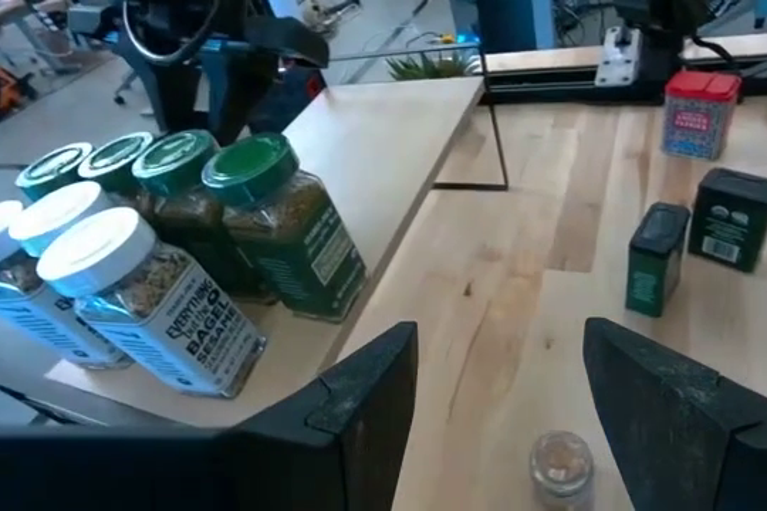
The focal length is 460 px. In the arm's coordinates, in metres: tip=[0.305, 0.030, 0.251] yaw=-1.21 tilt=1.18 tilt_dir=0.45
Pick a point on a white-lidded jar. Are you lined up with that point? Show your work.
White-lidded jar: at (147, 295)
Spot straight below the gripper: below the picture
Gap right in the picture ≈ -0.157 m
Gap up in the picture ≈ 0.071 m
Picture right, in the arm's axes = (cos(yaw), sin(yaw)) = (cos(-1.21), sin(-1.21)) = (0.353, -0.936)
Picture up, in the arm's axes = (-sin(yaw), cos(yaw)) = (0.936, 0.353)
Move = gap right · picture right + gap up · picture up = -0.157 · (0.353, -0.936) + 0.071 · (0.936, 0.353) = (0.011, 0.172) m
Goal = tip + move = (0.305, 0.030) + (0.011, 0.172) = (0.316, 0.202) m
Distance to move = √(0.011² + 0.172²) = 0.172 m
Lined up (within 0.02 m)? 0.172 ≥ 0.02, so no
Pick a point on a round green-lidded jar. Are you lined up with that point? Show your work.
Round green-lidded jar: at (169, 165)
Spot straight below the gripper: below the picture
Gap right in the picture ≈ -0.157 m
Gap up in the picture ≈ 0.135 m
Picture right, in the arm's axes = (cos(yaw), sin(yaw)) = (cos(-1.21), sin(-1.21)) = (0.353, -0.936)
Picture up, in the arm's axes = (-sin(yaw), cos(yaw)) = (0.936, 0.353)
Move = gap right · picture right + gap up · picture up = -0.157 · (0.353, -0.936) + 0.135 · (0.936, 0.353) = (0.071, 0.195) m
Goal = tip + move = (0.305, 0.030) + (0.071, 0.195) = (0.376, 0.225) m
Distance to move = √(0.071² + 0.195²) = 0.208 m
Lined up (within 0.02 m)? 0.208 ≥ 0.02, so no
